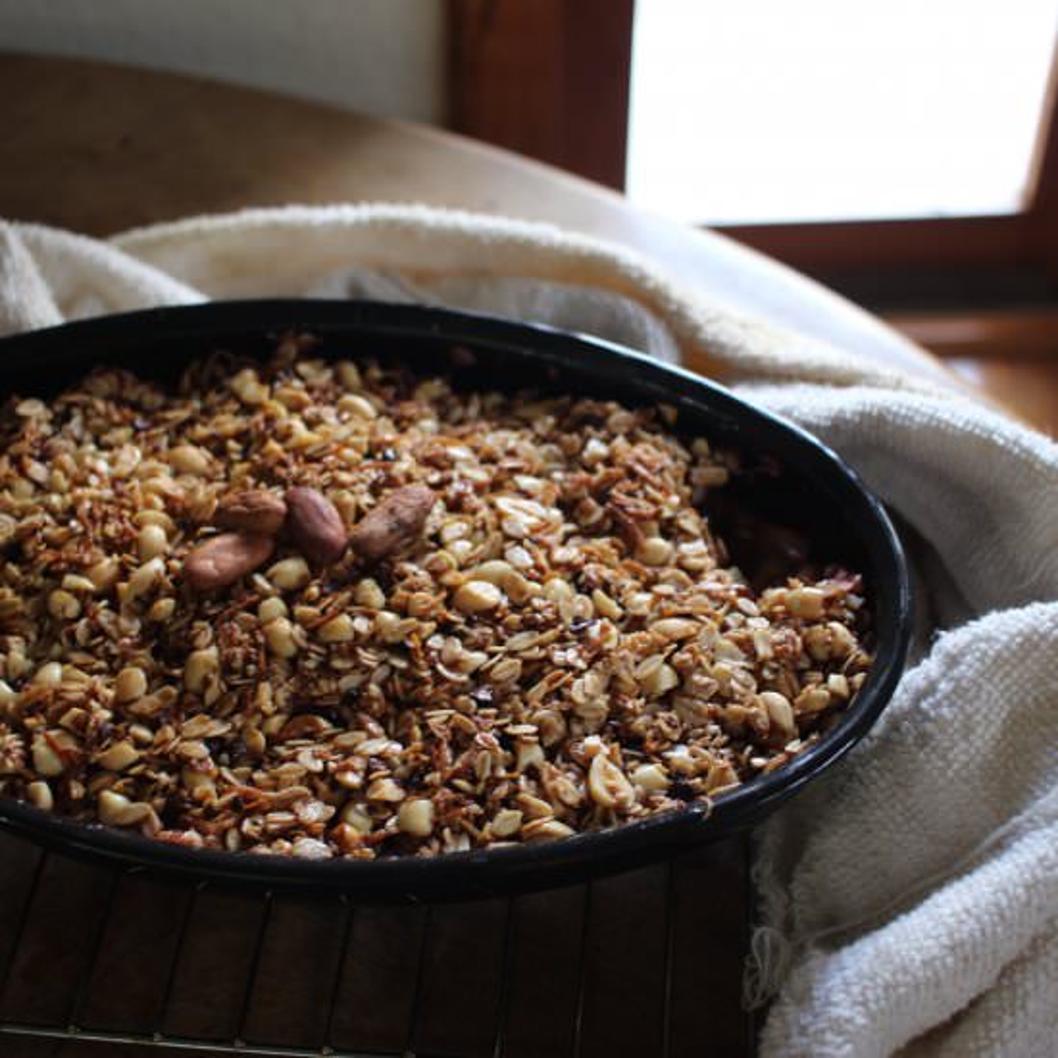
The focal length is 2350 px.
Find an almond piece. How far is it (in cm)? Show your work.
Location: (226, 558)
Edges: (185, 574), (274, 541)
Size in pixels = sqrt((274 - 185)**2 + (574 - 541)**2) = 95 px
Physical size ~ 2.4 cm
Distance from the camera = focal length * physical size / size in pixels = 2350 * 2.4 / 95 = 59.4 cm
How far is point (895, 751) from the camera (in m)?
0.60
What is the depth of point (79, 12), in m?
0.89
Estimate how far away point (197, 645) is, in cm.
59.0
